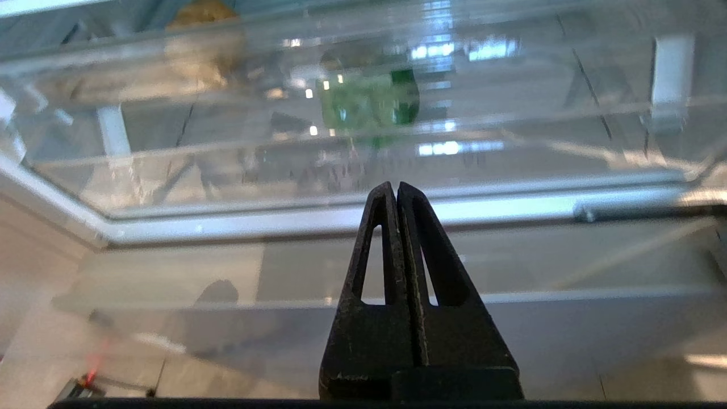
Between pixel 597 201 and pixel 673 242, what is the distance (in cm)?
6.1

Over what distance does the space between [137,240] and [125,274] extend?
3.4 centimetres

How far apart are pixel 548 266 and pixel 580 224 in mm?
47

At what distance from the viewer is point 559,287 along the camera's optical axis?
286 mm

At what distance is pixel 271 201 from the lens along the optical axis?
1.077 feet

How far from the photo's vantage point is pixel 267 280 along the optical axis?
0.324m

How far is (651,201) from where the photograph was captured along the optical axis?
288mm

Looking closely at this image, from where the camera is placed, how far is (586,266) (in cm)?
28.9

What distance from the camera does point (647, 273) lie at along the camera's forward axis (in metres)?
0.278

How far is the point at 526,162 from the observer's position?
0.283 meters

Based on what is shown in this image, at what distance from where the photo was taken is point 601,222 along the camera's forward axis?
0.983ft

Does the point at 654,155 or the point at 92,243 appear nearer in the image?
the point at 654,155

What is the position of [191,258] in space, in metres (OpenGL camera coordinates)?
(-0.162, -0.050, -0.347)

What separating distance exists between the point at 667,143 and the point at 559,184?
7.3cm

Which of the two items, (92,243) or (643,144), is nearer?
(643,144)

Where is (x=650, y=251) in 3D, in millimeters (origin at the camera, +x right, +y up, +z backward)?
(220, -36, -283)

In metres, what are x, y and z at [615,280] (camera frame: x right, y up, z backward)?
(0.192, -0.058, -0.281)

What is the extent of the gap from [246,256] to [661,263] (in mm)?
338

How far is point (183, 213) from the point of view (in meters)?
0.343

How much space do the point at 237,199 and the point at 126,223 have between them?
0.123 meters
